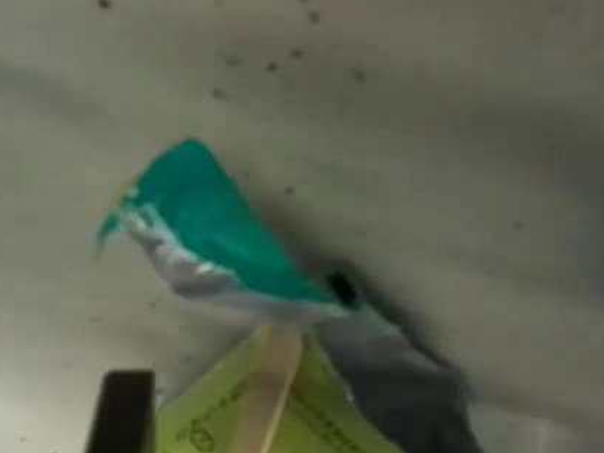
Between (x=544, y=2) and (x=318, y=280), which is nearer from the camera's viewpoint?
(x=544, y=2)

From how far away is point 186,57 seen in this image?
0.159 metres

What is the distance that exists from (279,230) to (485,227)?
3.3 cm

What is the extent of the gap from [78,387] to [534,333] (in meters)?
0.093

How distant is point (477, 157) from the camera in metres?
0.157

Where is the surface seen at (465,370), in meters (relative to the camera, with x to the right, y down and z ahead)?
(0.027, 0.024, 0.183)

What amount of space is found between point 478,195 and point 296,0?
39 millimetres

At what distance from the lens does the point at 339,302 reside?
17.0 cm

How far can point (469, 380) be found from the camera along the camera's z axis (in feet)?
0.605

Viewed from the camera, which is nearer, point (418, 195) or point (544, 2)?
point (544, 2)

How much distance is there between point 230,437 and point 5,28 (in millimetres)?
84

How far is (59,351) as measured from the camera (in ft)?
0.685

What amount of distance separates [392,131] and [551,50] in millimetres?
25

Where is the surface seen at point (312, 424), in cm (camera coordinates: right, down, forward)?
(0.2, 3.5, 18.8)

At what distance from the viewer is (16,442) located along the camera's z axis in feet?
0.763

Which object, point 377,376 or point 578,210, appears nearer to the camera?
point 578,210

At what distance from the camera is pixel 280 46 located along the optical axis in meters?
0.154

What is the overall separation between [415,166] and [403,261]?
0.061ft

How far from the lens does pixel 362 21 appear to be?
0.148 m

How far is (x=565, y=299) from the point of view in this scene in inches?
6.62

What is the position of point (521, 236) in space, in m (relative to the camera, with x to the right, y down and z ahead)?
(0.032, 0.002, 0.163)
